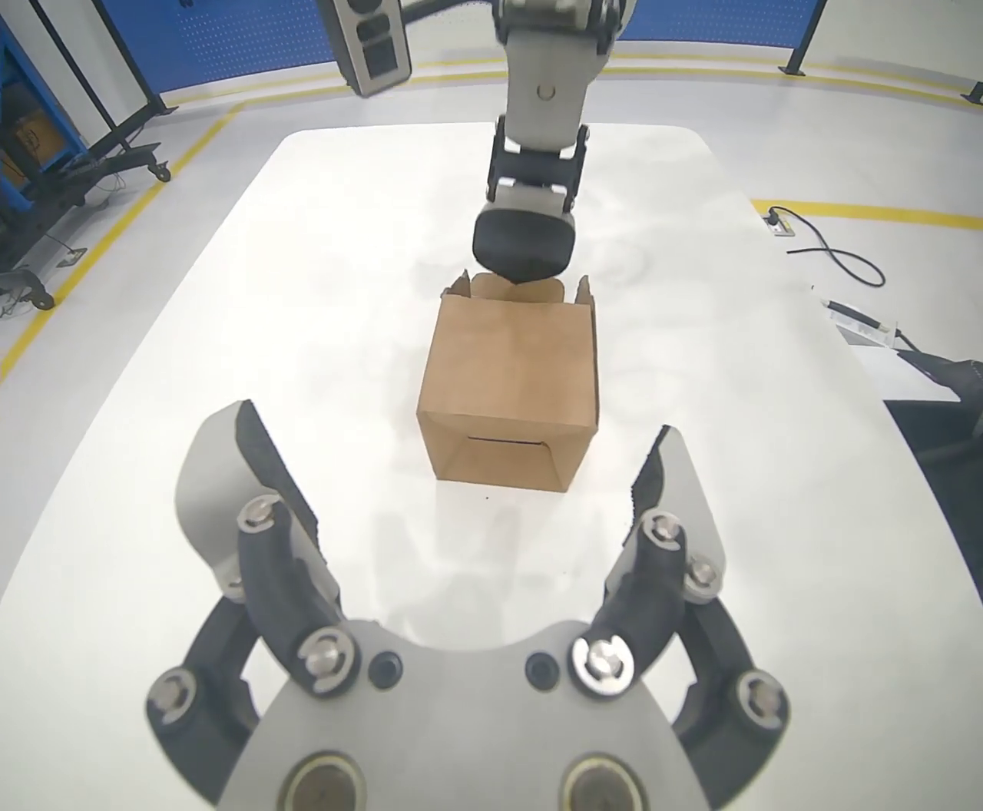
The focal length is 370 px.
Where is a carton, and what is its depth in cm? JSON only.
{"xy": [512, 385], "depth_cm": 17.0}
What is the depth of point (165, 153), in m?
2.091
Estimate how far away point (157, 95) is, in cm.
245.1
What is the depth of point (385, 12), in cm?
16.0
